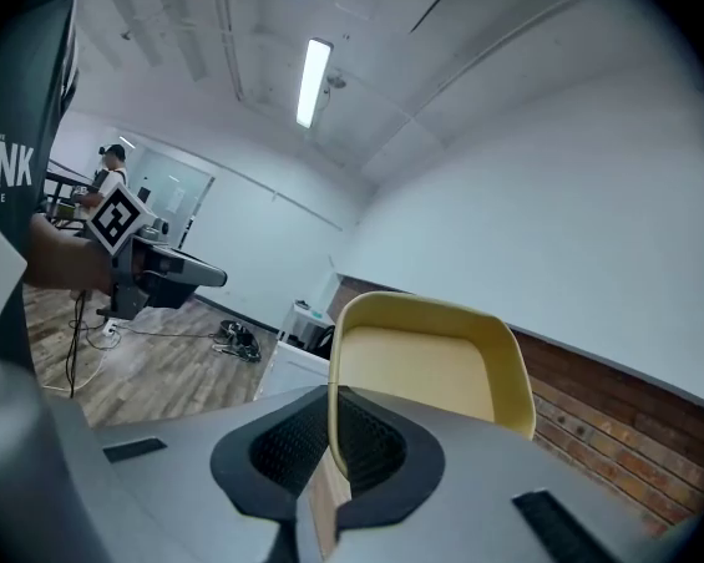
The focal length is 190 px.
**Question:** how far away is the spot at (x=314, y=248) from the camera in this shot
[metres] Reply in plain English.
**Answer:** From the viewpoint of this photo, the spot at (x=314, y=248) is 3.03 m away.

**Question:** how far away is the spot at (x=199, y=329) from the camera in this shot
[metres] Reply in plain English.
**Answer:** The distance from the camera to the spot at (x=199, y=329) comes out to 1.87 m.

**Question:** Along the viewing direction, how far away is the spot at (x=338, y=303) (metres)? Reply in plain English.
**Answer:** From the viewpoint of this photo, the spot at (x=338, y=303) is 2.82 m away.

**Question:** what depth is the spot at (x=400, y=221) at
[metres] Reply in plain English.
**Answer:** The spot at (x=400, y=221) sits 1.91 m from the camera.

